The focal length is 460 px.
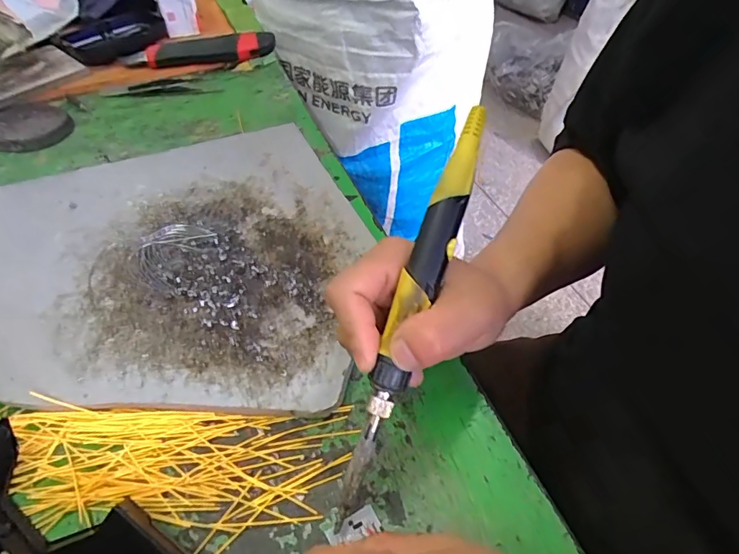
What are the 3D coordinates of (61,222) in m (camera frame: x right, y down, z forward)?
(-0.229, -0.040, 0.343)

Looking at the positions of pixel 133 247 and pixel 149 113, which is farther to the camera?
pixel 149 113

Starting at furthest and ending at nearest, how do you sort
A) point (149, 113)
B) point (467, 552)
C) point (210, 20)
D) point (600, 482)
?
1. point (210, 20)
2. point (149, 113)
3. point (600, 482)
4. point (467, 552)

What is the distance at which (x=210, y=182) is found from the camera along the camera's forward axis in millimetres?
375

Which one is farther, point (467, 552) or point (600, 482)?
point (600, 482)

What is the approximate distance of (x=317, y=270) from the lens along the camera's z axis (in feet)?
1.033

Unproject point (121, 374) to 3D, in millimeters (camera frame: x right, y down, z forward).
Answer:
(-139, 55, 260)

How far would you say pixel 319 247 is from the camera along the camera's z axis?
328 millimetres

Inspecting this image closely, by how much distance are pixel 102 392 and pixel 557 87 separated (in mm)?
1631

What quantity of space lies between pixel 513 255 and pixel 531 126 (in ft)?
5.560

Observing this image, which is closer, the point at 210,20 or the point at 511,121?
the point at 210,20

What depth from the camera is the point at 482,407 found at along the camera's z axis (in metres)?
0.261

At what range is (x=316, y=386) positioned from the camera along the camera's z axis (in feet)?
0.844

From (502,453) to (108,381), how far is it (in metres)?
0.218

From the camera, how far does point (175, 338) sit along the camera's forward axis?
0.909 ft

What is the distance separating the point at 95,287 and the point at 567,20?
9.141 ft

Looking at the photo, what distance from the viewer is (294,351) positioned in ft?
0.891

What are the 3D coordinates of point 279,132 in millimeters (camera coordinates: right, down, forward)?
(-83, -133, 426)

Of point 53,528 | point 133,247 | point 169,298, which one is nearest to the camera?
point 53,528

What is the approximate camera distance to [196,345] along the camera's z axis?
0.274 m

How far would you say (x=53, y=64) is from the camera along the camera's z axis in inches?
20.10

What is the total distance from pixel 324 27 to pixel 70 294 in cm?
41.9
